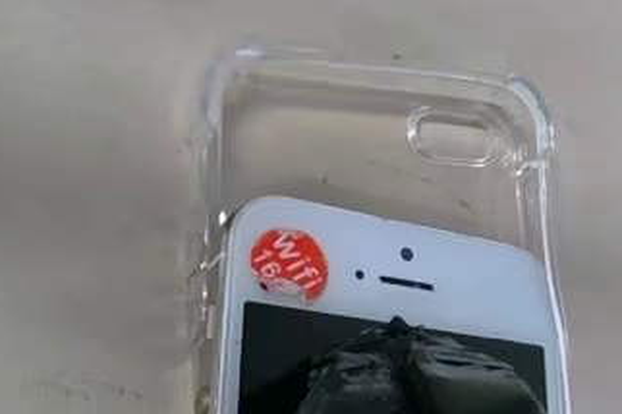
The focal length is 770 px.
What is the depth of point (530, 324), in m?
0.121
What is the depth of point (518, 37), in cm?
13.9
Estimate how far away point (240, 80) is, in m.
0.117
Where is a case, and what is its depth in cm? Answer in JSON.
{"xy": [437, 147], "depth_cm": 13.0}
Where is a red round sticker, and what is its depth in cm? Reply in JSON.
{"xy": [286, 258], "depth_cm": 10.6}
